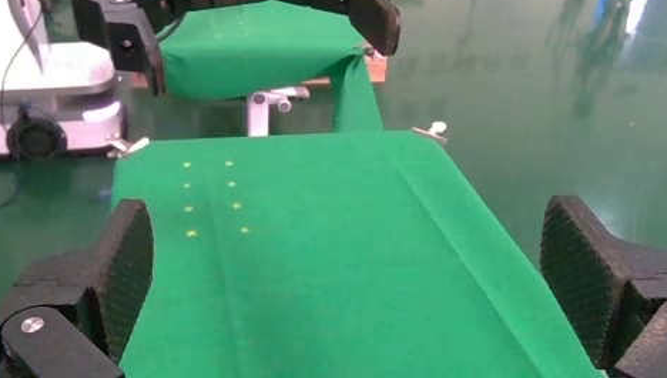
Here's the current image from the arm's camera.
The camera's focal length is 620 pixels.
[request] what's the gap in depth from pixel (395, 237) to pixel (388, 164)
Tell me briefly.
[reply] 165 mm more distance.
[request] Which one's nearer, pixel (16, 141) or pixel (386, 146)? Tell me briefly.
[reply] Pixel (386, 146) is nearer the lens.
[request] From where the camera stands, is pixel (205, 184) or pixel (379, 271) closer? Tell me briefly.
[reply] Pixel (379, 271), by the look of it.
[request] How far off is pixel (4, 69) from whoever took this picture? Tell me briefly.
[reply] It's about 1892 mm away.
